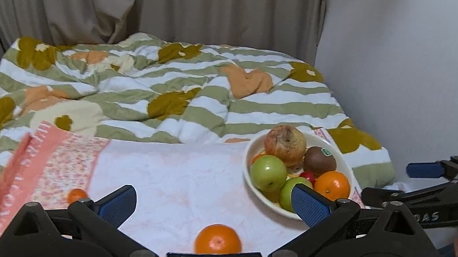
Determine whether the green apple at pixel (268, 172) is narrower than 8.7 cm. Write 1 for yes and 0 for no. 1
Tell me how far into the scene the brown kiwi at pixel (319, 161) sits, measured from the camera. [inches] About 15.3 in
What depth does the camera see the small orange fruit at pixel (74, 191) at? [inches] About 12.5 in
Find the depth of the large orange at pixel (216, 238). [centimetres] About 27.1 cm
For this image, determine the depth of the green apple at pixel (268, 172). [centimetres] About 33.2 cm
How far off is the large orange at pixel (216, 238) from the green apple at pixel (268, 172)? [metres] About 0.119 m
